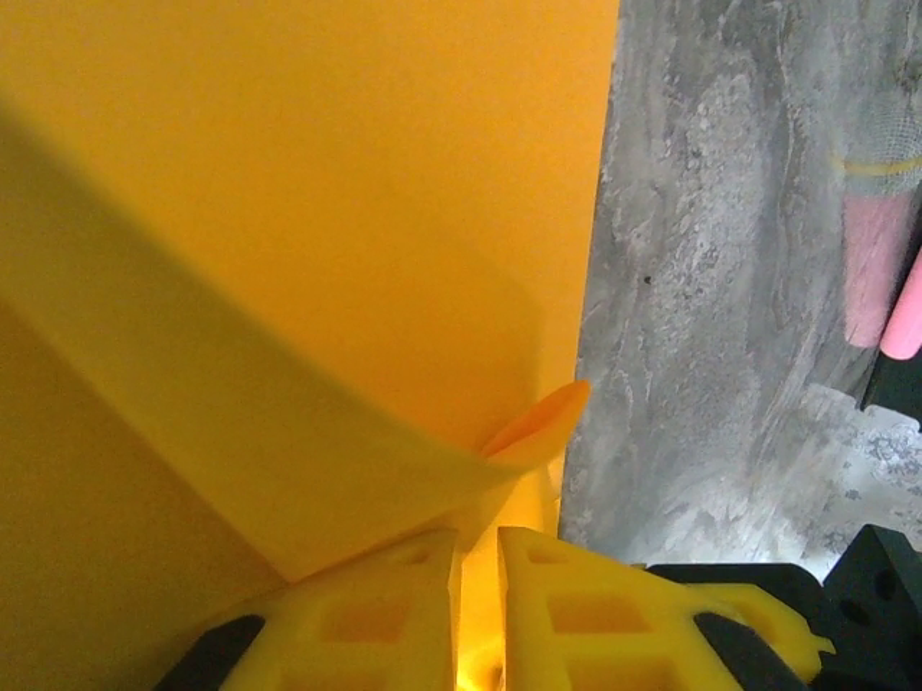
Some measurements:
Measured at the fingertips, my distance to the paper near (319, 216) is 6 cm.
